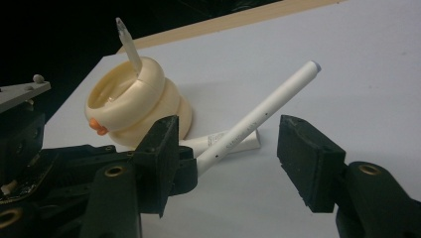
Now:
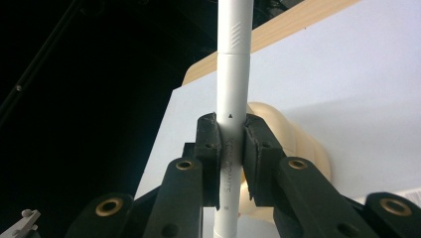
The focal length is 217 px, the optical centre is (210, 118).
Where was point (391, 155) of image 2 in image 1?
[228, 117]
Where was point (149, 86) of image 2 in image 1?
[85, 54]
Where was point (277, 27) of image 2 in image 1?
[205, 27]
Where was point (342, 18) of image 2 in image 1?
[240, 30]
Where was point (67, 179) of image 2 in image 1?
out of view
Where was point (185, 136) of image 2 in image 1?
hidden
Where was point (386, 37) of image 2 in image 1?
[256, 48]
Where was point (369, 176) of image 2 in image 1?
[212, 129]
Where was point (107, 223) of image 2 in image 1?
on the gripper
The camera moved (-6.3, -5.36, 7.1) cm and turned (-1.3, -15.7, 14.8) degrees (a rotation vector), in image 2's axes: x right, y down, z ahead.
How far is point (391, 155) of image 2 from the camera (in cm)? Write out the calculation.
Match in image 1: (228, 117)
Lens distortion: small
With the camera's turn undone = (228, 117) rotated by (1.3, 15.7, -14.8) degrees = (289, 99)
Parallax in x = 289 - 391 = -102 px
Pixels from centre = 289 - 210 = 79 px
Depth = (focal length × move right - pixels from centre × move ahead) / parallax = (217 × (-6.3) - 79 × 7.1) / (-102) = (-1367.1 - 560.9) / (-102) = -1928 / (-102) = 18.9 cm
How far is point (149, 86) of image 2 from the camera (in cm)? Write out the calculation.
Match in image 1: (85, 54)
Lens distortion: small
With the camera's turn undone = (85, 54) rotated by (1.3, 15.7, -14.8) degrees = (143, 80)
Parallax in x = 143 - 149 = -6 px, too small to triangulate
Depth ≈ 127.9 cm
